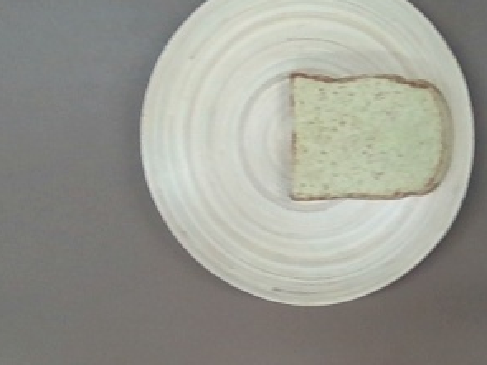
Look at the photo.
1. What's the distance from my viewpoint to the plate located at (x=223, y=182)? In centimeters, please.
61.9 cm
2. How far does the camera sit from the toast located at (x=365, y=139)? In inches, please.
22.9 in
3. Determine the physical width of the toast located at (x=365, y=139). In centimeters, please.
14.4 cm
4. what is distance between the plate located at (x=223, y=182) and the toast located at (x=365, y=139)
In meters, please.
0.143 m
